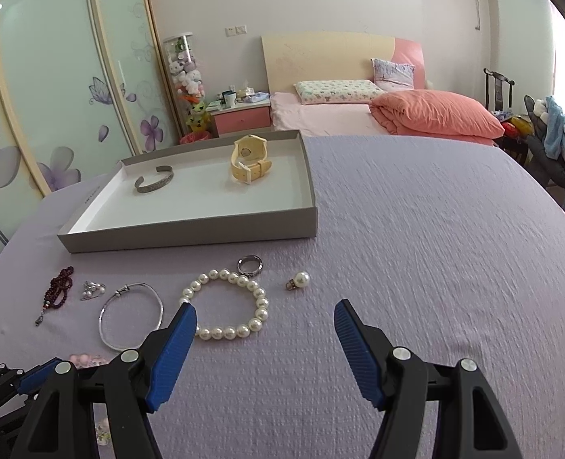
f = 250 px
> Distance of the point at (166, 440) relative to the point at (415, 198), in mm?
Looks like 336 millimetres.
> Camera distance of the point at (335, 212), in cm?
I'd say 25.9 centimetres.
